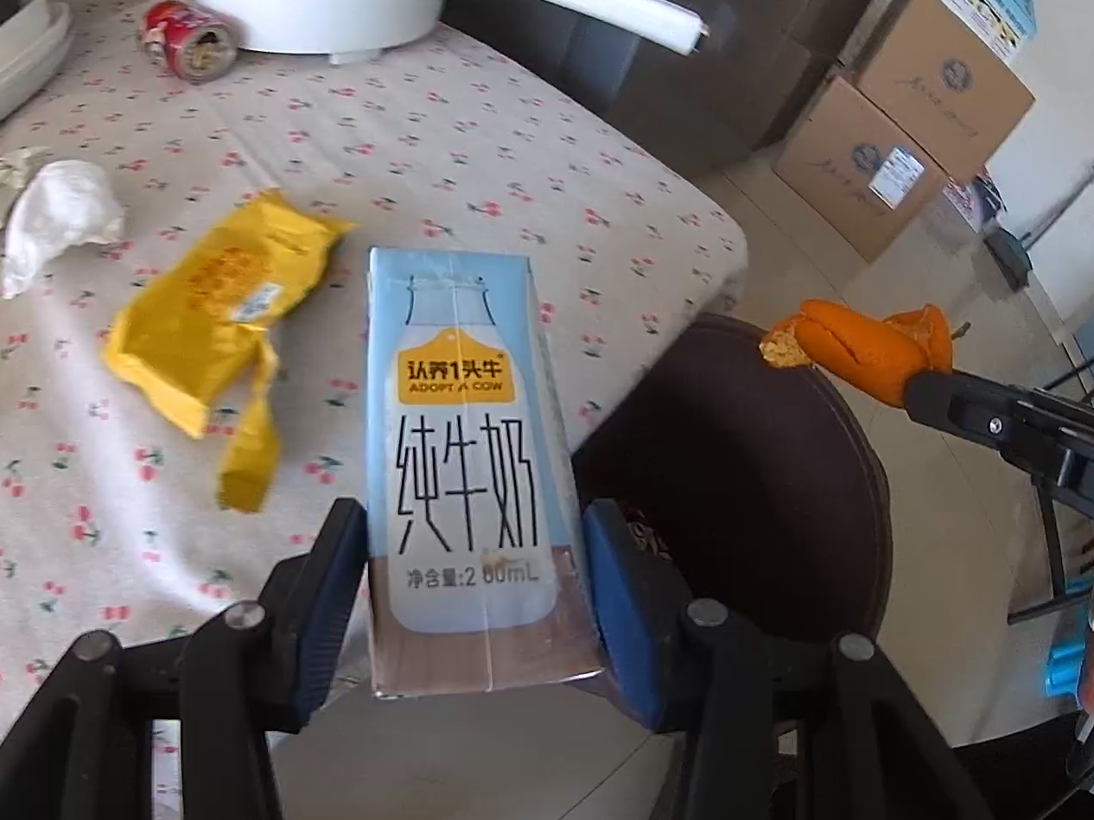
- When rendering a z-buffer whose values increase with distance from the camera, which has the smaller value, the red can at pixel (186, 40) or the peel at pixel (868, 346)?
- The peel
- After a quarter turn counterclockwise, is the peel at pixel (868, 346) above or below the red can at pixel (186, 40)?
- Above
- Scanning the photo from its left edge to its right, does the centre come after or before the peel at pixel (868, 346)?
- Before
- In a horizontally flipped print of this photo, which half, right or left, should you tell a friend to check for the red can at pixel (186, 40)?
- Right
